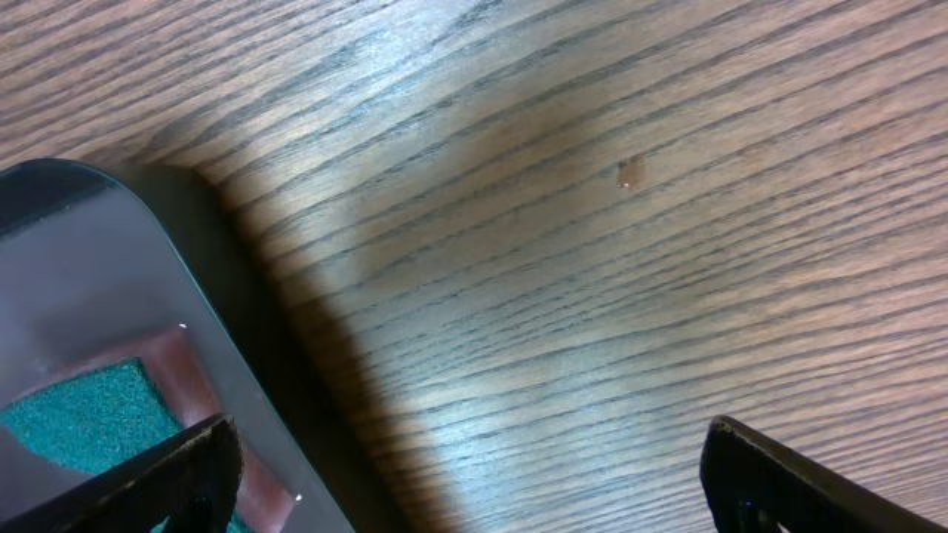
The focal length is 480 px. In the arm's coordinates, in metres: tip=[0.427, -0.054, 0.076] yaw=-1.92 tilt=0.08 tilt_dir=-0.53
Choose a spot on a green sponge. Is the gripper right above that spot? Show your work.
Green sponge: at (94, 419)
Going straight down, the gripper lands at: (467, 285)
Gap right in the picture ≈ -0.122 m
Gap up in the picture ≈ -0.037 m
Picture right, in the arm's axes = (cos(yaw), sin(yaw)) = (cos(-1.92), sin(-1.92)) = (-0.342, -0.940)
Picture up, in the arm's axes = (-sin(yaw), cos(yaw)) = (0.940, -0.342)
Move = gap right × picture right + gap up × picture up = -0.122 × (-0.342, -0.940) + (-0.037) × (0.940, -0.342) = (0.007, 0.127) m
Goal = tip + move = (0.427, -0.054) + (0.007, 0.127) = (0.434, 0.073) m
Distance to move = √(0.007² + 0.127²) = 0.127 m
Lined up (within 0.02 m)? 0.127 ≥ 0.02, so no
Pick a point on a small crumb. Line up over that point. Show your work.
Small crumb: at (630, 165)
Going straight down, the gripper lands at: (467, 285)
Gap right in the picture ≈ 0.053 m
Gap up in the picture ≈ 0.043 m
Picture right, in the arm's axes = (cos(yaw), sin(yaw)) = (cos(-1.92), sin(-1.92)) = (-0.342, -0.940)
Picture up, in the arm's axes = (-sin(yaw), cos(yaw)) = (0.940, -0.342)
Move = gap right × picture right + gap up × picture up = 0.053 × (-0.342, -0.940) + 0.043 × (0.940, -0.342) = (0.022, -0.065) m
Goal = tip + move = (0.427, -0.054) + (0.022, -0.065) = (0.449, -0.119) m
Distance to move = √(0.022² + (-0.065)²) = 0.069 m
Lined up before moving (within 0.02 m)? 0.069 ≥ 0.02, so no
